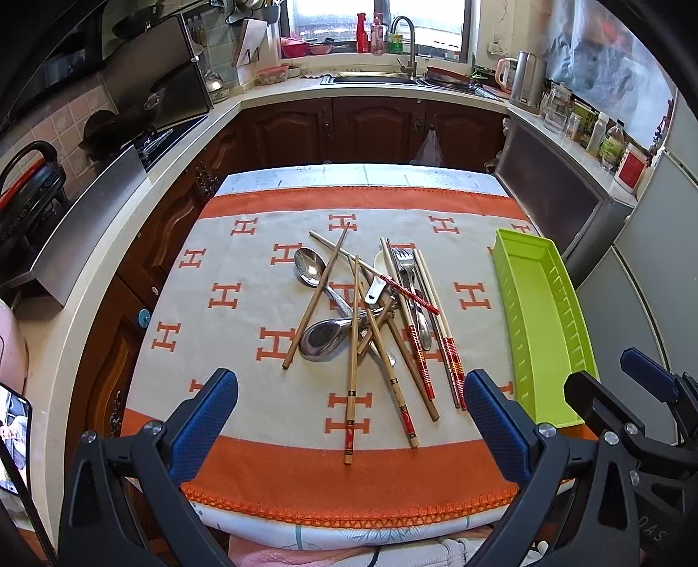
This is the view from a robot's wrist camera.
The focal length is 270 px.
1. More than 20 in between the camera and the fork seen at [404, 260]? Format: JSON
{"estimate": false}
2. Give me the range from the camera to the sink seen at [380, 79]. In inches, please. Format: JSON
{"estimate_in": 36}
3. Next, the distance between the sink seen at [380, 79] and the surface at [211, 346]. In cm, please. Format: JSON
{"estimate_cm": 126}
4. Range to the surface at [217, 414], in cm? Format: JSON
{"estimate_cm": 9}
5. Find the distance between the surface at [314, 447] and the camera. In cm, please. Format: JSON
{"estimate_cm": 24}
